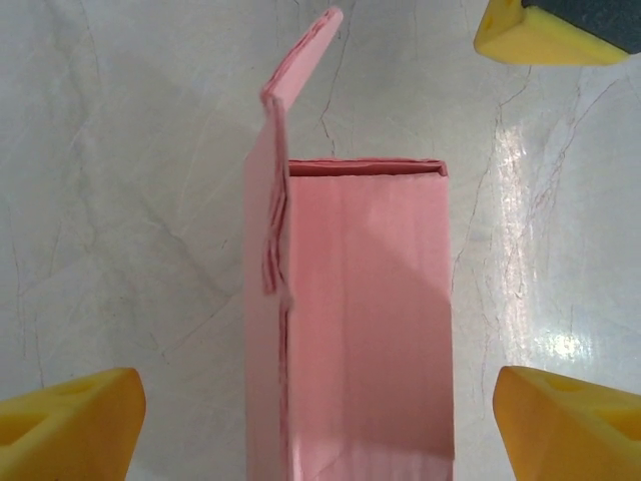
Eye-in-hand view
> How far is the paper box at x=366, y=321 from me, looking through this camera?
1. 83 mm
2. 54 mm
1. 83 mm
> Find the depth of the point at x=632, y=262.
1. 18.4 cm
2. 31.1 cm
1. 18.4 cm
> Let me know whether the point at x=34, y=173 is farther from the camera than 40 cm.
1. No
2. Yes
1. No
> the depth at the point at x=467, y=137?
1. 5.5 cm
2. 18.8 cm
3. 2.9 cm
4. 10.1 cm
2. 18.8 cm
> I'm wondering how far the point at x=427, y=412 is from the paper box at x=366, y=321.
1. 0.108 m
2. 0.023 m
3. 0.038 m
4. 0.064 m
2. 0.023 m
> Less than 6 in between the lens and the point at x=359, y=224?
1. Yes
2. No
1. Yes
